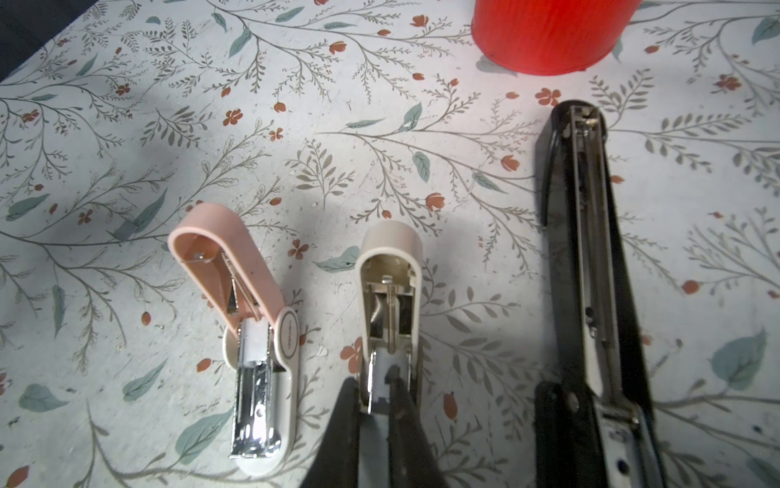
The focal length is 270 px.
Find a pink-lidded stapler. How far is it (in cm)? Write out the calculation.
Pixel: (212, 246)
Endpoints: (209, 202), (284, 458)
Apparent span = sqrt((284 - 209)**2 + (458 - 202)**2) = 267 px
True span ~ 10.8 cm
Distance = focal length * true span / apparent span = 270 * 10.8 / 267 = 10.9 cm
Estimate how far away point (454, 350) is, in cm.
13.5
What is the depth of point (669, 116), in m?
0.171
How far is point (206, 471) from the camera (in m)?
0.129
